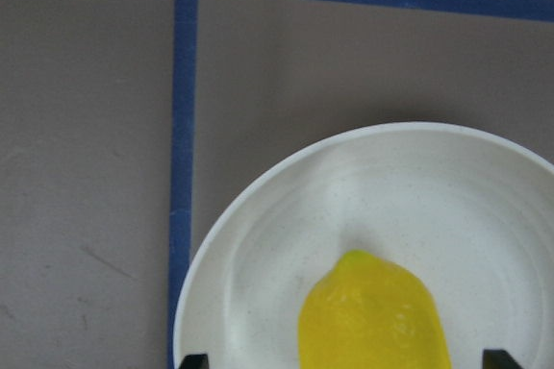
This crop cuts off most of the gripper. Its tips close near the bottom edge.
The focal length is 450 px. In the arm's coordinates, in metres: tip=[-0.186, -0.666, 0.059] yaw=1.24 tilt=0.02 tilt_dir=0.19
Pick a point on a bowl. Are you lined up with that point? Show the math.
Bowl: pixel (510, 248)
Going straight down, the gripper lands at: (342, 361)
Gap right in the image ≈ 0.081 m
Gap up in the image ≈ 0.029 m
Image right, in the arm's axes = (cos(yaw), sin(yaw)) = (cos(1.24), sin(1.24)) = (0.325, 0.946)
Image up, in the arm's axes = (-sin(yaw), cos(yaw)) = (-0.946, 0.325)
Move = gap right × image right + gap up × image up = 0.081 × (0.325, 0.946) + 0.029 × (-0.946, 0.325) = (-0.001, 0.086) m
Goal = tip + move = (-0.186, -0.666) + (-0.001, 0.086) = (-0.187, -0.580) m
Distance to move = √((-0.001)² + 0.086²) = 0.086 m
Lined up (within 0.02 m)? 0.086 ≥ 0.02, so no
